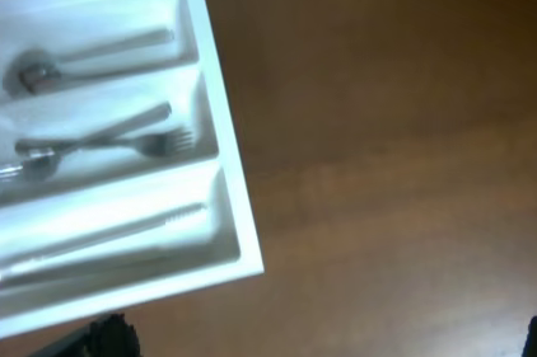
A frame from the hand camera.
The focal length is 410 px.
Q: From the jaws, how far left or right is the fork seen at (166, 144)?
A: left: 17.3 cm
Q: Ignoring left-right and up-down, how far ahead of the fingers along the tool axis is the tray seen at (115, 187)?
A: approx. 27.8 cm
Q: Would a 80 cm advance of the TCP along its approach vector fall short of the fork seen at (166, 144)? Answer yes or no.
A: no
Q: Lateral shift needed to align the end effector with the tray seen at (115, 187)?
A: left: 19.9 cm
